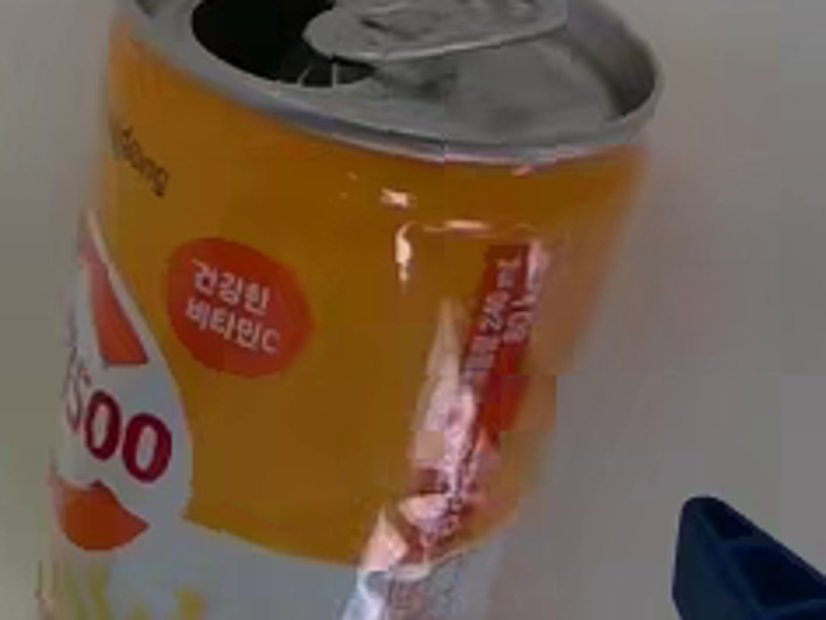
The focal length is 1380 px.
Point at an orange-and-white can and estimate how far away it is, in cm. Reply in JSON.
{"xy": [309, 474], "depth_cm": 12.5}
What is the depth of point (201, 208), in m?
0.117
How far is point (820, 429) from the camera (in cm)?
16.1
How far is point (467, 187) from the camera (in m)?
0.112
